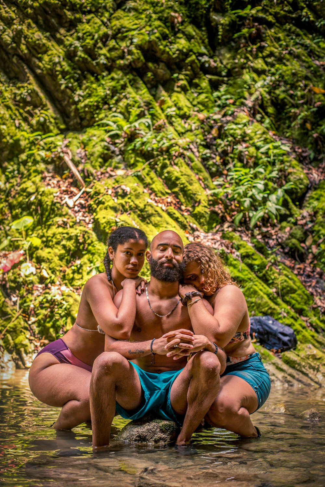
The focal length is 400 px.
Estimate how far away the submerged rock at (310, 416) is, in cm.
392.0
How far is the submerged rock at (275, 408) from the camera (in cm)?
439.5
